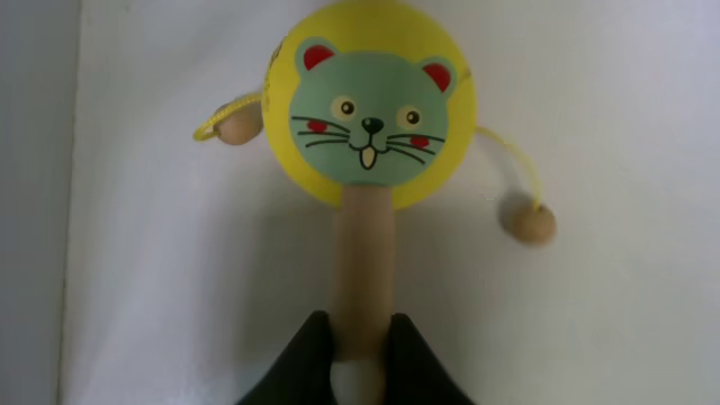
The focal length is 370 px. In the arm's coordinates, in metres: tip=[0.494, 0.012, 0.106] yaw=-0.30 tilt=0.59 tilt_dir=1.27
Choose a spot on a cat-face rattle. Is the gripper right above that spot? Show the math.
Cat-face rattle: at (366, 99)
Going straight down, the gripper lands at: (359, 319)
Error right in the image ≈ 0.001 m
Error up in the image ≈ 0.055 m
Image right, in the arm's axes = (cos(yaw), sin(yaw)) = (cos(-0.30), sin(-0.30)) = (0.955, -0.296)
Image up, in the arm's axes = (-sin(yaw), cos(yaw)) = (0.296, 0.955)
Move = error right * image right + error up * image up = 0.001 * (0.955, -0.296) + 0.055 * (0.296, 0.955) = (0.017, 0.052) m
Goal = tip + move = (0.494, 0.012) + (0.017, 0.052) = (0.511, 0.064) m
Length of the move = sqrt(0.017^2 + 0.052^2) = 0.055 m
Lined up (within 0.02 m)? 0.055 >= 0.02, so no
